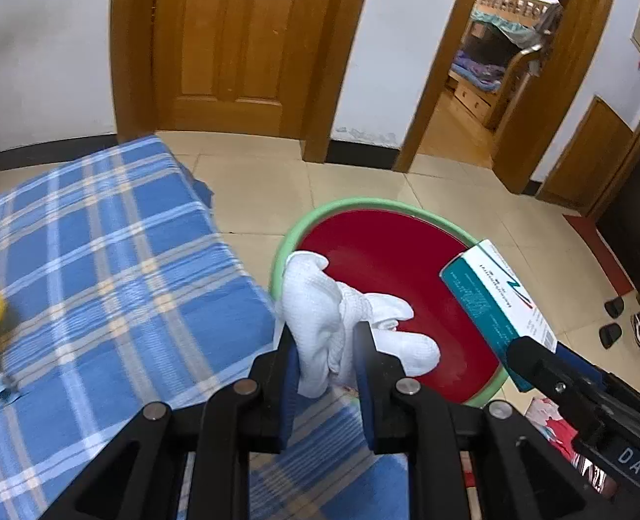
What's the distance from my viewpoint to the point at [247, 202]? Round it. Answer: 110 cm.
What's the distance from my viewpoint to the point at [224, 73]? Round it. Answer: 116 cm.
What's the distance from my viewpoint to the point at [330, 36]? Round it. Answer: 94 cm.
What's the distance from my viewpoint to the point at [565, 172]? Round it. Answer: 148 cm.
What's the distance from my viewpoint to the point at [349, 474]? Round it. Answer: 14 cm.
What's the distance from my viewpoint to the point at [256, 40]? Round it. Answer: 105 cm.
